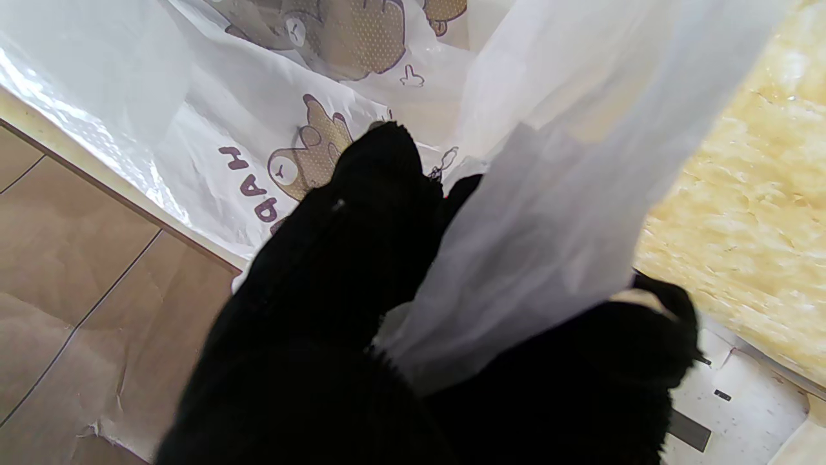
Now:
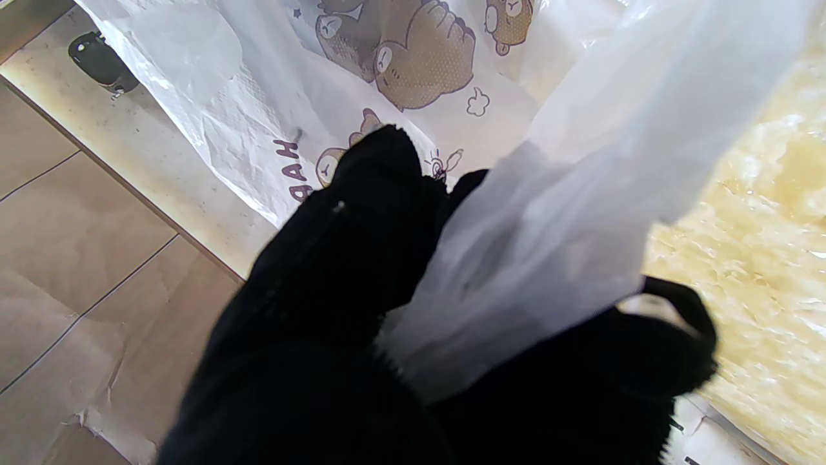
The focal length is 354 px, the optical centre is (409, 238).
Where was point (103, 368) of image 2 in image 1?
[109, 376]
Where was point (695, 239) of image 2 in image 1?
[723, 163]
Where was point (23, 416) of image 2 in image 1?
[37, 433]
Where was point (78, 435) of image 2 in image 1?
[95, 446]
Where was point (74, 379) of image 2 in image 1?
[81, 391]
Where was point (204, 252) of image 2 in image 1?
[192, 246]
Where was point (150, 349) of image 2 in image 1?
[153, 351]
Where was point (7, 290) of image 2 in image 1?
out of view
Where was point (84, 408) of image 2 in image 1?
[96, 418]
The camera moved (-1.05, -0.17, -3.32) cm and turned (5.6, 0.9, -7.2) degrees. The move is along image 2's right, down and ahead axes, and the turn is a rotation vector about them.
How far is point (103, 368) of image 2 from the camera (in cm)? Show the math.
Match in image 1: (109, 376)
Lens distortion: small
With the camera's turn undone = (109, 376) rotated by (-5.6, -0.9, 7.2) degrees = (69, 378)
Disparity in x = 69 - 103 = -34 px
Pixels from centre = 69 - 409 = -340 px
Depth = (focal length · move right - pixels from centre · move ahead) / disparity = (354 · (-1.05) - (-340) · (-3.32)) / (-34) = (-371.7 - 1128.8) / (-34) = -1500.5 / (-34) = 44.1 cm
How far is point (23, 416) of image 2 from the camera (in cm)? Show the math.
Match in image 1: (37, 433)
Lens distortion: too large to triangulate
Depth by eye ≈ 40.6 cm
